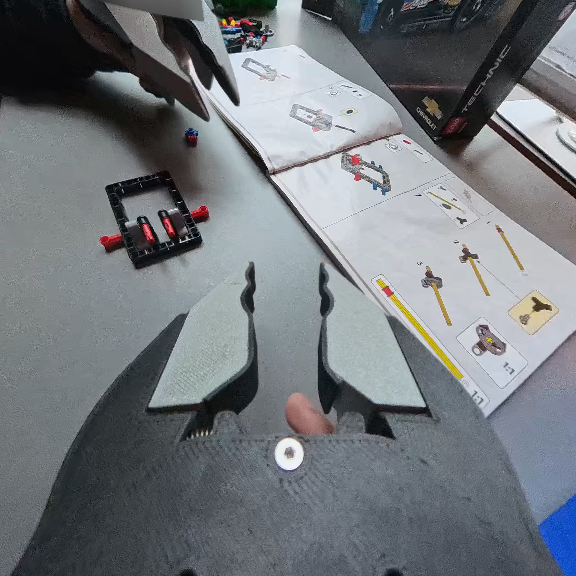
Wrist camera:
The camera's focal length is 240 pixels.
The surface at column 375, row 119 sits 29.0cm from the camera.
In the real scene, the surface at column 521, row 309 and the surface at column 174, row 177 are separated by 33.2cm, point to point.
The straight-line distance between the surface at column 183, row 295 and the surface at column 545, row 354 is 27.9cm.
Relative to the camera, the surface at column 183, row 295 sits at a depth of 18.3cm.
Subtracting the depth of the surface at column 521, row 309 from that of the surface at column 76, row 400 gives -5.4cm.
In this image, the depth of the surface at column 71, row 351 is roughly 15.8cm.
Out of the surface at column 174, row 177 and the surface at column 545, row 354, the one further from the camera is the surface at column 174, row 177.
